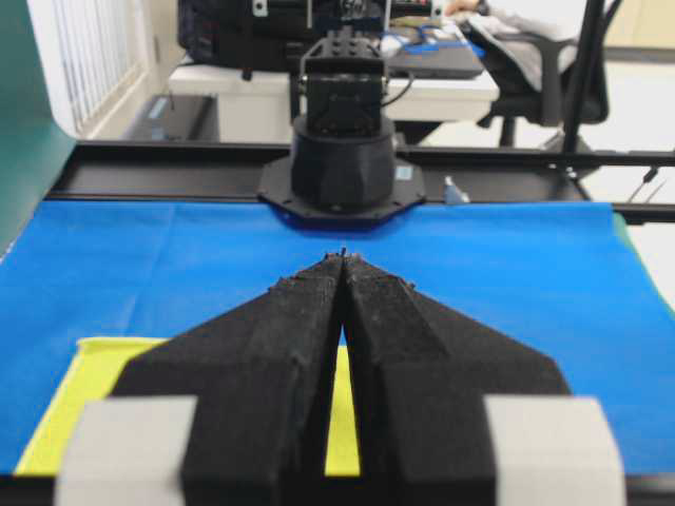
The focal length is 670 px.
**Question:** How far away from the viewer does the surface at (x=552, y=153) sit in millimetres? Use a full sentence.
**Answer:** The camera is separated from the surface at (x=552, y=153) by 951 mm.

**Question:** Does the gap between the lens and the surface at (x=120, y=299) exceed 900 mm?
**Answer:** no

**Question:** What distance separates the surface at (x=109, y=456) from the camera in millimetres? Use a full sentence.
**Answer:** The estimated depth of the surface at (x=109, y=456) from the camera is 68 mm.

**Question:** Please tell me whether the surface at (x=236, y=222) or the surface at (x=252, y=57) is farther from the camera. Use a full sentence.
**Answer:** Of the two, the surface at (x=236, y=222) and the surface at (x=252, y=57), the farther is the surface at (x=252, y=57).

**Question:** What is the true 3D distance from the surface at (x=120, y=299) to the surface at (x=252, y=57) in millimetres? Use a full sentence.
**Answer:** The distance from the surface at (x=120, y=299) to the surface at (x=252, y=57) is 895 mm.

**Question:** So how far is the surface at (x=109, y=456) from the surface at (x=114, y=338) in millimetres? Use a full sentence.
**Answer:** Measured in 3D, the distance from the surface at (x=109, y=456) to the surface at (x=114, y=338) is 535 mm.

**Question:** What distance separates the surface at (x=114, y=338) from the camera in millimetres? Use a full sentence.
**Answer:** From the lens, the surface at (x=114, y=338) is about 576 mm away.

